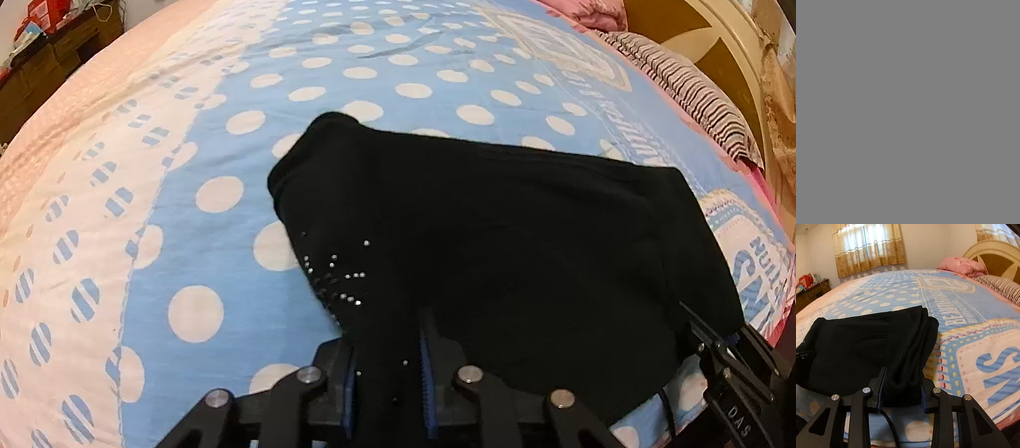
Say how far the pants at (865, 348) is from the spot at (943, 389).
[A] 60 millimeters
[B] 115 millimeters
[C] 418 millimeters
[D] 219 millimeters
B
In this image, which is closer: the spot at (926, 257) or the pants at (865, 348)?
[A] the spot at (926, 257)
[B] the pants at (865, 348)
B
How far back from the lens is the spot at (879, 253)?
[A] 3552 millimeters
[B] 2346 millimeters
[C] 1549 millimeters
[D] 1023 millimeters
C
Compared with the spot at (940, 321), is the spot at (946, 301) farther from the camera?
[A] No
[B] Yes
B
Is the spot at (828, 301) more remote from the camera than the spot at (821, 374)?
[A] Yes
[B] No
A
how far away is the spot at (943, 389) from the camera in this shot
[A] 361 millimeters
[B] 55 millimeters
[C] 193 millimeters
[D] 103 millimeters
D
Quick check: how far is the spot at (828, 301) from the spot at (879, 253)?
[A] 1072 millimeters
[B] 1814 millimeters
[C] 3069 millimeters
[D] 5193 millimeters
B
